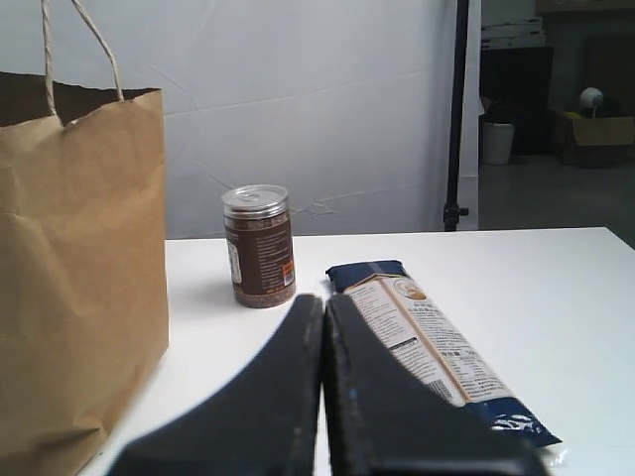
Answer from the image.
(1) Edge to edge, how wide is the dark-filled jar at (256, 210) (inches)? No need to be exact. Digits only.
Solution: 3
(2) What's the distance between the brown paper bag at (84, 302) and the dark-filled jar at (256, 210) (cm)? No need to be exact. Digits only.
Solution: 21
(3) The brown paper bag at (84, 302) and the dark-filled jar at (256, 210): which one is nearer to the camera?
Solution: brown paper bag
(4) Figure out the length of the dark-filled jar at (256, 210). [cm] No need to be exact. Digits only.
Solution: 14
